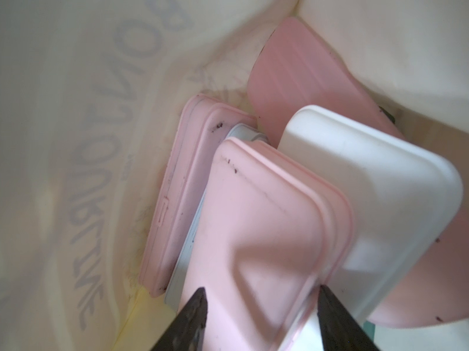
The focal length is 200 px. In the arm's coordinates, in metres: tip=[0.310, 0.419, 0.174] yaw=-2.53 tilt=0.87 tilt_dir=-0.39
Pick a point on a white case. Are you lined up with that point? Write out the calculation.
White case: pixel (384, 197)
Going straight down, the gripper lands at: (259, 292)
Error right in the picture ~ 0.057 m
Error up in the picture ~ 0.041 m
Picture right, in the arm's axes = (cos(yaw), sin(yaw)) = (cos(-2.53), sin(-2.53)) = (-0.819, -0.574)
Picture up, in the arm's axes = (-sin(yaw), cos(yaw)) = (0.574, -0.819)
Move = error right * picture right + error up * picture up = 0.057 * (-0.819, -0.574) + 0.041 * (0.574, -0.819) = (-0.023, -0.066) m
New position = tip + move = (0.310, 0.419) + (-0.023, -0.066) = (0.287, 0.353) m
Length of the move = sqrt((-0.023)**2 + (-0.066)**2) = 0.070 m
Lined up (within 0.02 m)? 0.070 >= 0.02, so no
